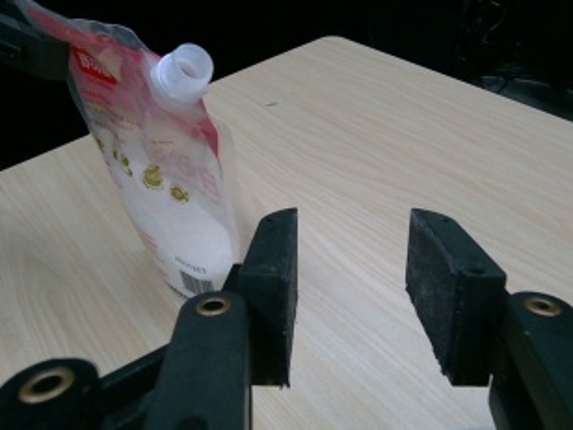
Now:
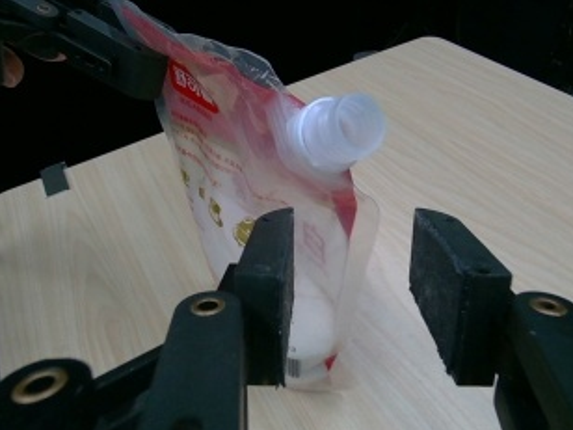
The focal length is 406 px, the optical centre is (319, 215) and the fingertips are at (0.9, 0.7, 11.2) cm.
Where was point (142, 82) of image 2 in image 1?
[50, 65]
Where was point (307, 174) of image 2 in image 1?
[174, 109]
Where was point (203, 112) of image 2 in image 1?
[106, 86]
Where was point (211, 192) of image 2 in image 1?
[120, 150]
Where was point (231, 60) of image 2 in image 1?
[110, 34]
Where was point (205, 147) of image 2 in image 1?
[111, 114]
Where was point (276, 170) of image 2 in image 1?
[157, 114]
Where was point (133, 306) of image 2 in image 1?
[71, 278]
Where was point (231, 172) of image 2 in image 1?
[133, 129]
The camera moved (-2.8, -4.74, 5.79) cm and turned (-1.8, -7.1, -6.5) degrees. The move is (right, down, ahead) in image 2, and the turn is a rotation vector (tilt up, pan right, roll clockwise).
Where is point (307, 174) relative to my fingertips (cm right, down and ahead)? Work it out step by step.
Same point in image 1: (174, 109)
Lens distortion: small
With the camera's turn undone = (174, 109) rotated by (1.8, 7.1, 6.5) degrees = (241, 86)
Disparity in y = 86 − 174 = -88 px
Pixels from centre = 86 − 215 = -129 px
Depth = (focal length × move down − pixels from centre × move ahead) / disparity = (406 × (-4.74) − (-129) × 5.79) / (-88) = (-1924.44 − (-746.91)) / (-88) = -1177.53 / (-88) = 13.4 cm
Right of the camera = (x − centre x) × depth / focal length = (307 − 319) × 13.4 / 406 = -0.4 cm
Down from the camera = (y − centre y) × depth / focal length = (174 − 215) × 13.4 / 406 = -1.4 cm
Offset = (right, down, depth) − fingertips = (-0.4, -1.4, 13.4) − (0.9, 0.7, 11.2) = (-1.3, -2.1, 2.2) cm
Would closing now pinch that exact spot? no
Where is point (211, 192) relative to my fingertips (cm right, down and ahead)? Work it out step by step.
Same point in image 1: (120, 150)
Lens distortion: small
With the camera's turn undone = (120, 150) rotated by (1.8, 7.1, 6.5) degrees = (187, 122)
Disparity in y = 122 − 192 = -70 px
Pixels from centre = 122 − 215 = -93 px
Depth = (focal length × move down − pixels from centre × move ahead) / disparity = (406 × (-4.74) − (-93) × 5.79) / (-70) = (-1924.44 − (-538.47)) / (-70) = -1385.97 / (-70) = 19.8 cm
Right of the camera = (x − centre x) × depth / focal length = (211 − 319) × 19.8 / 406 = -5.3 cm
Down from the camera = (y − centre y) × depth / focal length = (192 − 215) × 19.8 / 406 = -1.1 cm
Offset = (right, down, depth) − fingertips = (-5.3, -1.1, 19.8) − (0.9, 0.7, 11.2) = (-6.2, -1.8, 8.6) cm
Would closing now pinch that exact spot? no
